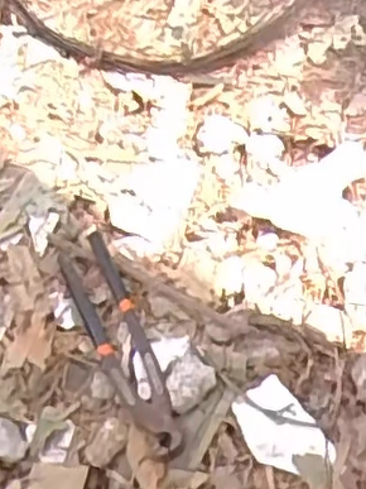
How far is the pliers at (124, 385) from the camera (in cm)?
64.5
